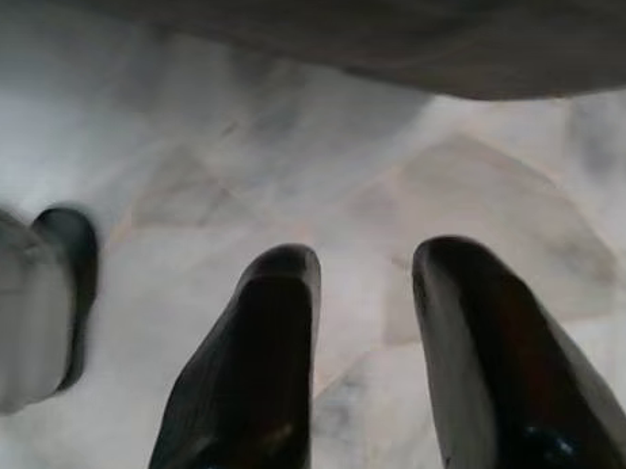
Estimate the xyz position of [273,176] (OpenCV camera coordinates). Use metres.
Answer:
(-0.046, -0.065, 0.631)

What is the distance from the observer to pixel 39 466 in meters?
0.590

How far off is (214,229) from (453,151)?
0.312m

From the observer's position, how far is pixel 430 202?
694mm

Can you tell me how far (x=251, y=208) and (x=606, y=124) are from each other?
0.508 m

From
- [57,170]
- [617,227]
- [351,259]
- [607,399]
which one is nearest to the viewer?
[607,399]

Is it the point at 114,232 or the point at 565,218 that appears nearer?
the point at 114,232

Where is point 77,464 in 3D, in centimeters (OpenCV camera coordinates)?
(-26.5, 25.9, 60.1)

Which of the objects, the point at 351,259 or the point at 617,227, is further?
the point at 617,227

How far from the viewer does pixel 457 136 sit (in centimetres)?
69.6

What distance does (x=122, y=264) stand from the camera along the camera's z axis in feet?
1.944

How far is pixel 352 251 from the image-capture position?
67.2 centimetres

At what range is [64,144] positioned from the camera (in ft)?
1.860

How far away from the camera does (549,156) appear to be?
74.2 cm

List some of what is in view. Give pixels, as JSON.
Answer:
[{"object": "marble floor", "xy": [508, 198]}]

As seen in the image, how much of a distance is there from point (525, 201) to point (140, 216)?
0.492 m

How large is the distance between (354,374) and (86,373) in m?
0.317

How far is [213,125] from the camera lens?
0.606 metres
